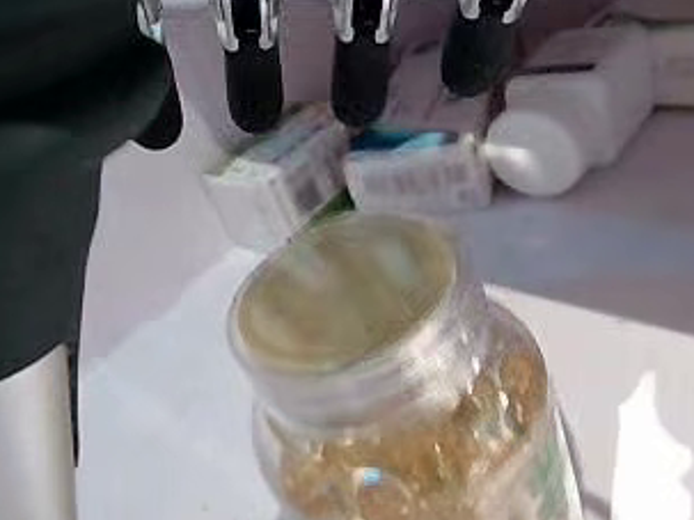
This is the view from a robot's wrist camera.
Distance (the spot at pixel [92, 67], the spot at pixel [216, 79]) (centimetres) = 24
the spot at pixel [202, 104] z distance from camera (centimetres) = 30
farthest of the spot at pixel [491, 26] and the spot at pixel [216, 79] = spot at pixel [216, 79]
